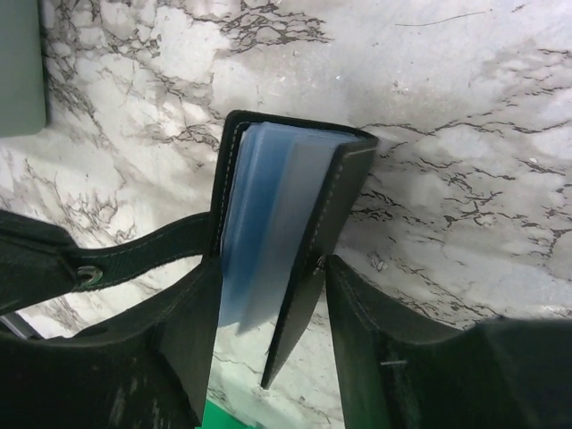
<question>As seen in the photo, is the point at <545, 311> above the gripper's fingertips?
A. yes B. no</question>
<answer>B</answer>
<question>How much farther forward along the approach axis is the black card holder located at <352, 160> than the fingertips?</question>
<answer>0.7 in</answer>
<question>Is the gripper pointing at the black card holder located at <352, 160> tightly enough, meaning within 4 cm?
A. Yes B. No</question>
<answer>B</answer>
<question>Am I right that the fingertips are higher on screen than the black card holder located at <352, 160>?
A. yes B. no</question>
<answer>B</answer>
